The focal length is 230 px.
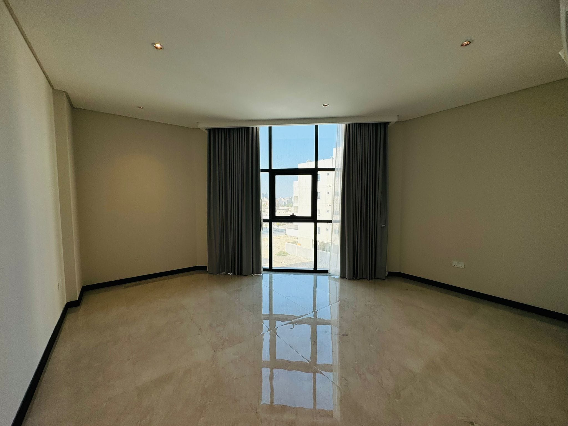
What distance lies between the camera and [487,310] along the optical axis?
9.45 ft

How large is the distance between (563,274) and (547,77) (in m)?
2.14

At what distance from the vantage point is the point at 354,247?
13.0ft

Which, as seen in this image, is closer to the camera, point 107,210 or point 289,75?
point 289,75

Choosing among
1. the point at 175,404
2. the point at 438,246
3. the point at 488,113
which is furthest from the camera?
the point at 438,246

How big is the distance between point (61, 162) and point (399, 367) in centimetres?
415

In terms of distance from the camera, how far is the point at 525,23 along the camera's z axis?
166 centimetres

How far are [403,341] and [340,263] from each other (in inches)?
71.4

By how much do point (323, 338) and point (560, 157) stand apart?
324 cm

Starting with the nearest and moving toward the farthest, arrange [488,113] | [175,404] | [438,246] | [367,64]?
[175,404]
[367,64]
[488,113]
[438,246]

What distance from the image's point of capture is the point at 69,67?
219 cm

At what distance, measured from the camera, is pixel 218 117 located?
3.66 meters

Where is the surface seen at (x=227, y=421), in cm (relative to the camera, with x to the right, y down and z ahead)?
(-35, 131, 146)

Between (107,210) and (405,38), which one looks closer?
(405,38)

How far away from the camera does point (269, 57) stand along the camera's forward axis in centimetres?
205

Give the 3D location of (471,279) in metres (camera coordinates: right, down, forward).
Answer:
(2.64, 0.94, 3.28)

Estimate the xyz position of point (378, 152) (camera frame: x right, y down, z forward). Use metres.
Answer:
(1.56, -0.99, 3.82)

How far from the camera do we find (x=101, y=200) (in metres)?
3.45

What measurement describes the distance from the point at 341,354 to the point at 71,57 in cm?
355

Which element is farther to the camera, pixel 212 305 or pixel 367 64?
pixel 212 305

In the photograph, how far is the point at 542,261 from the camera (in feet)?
8.85

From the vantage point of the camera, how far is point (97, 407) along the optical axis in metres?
1.57

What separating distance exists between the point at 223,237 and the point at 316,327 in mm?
2326
